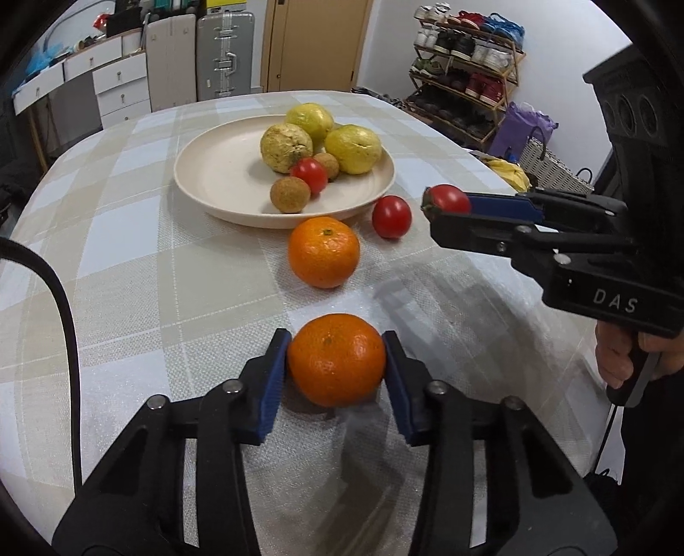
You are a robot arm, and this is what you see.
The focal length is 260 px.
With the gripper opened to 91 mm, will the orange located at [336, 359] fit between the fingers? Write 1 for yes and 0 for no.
1
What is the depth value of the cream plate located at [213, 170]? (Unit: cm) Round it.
about 21 cm
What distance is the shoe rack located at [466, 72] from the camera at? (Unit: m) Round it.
about 1.13 m
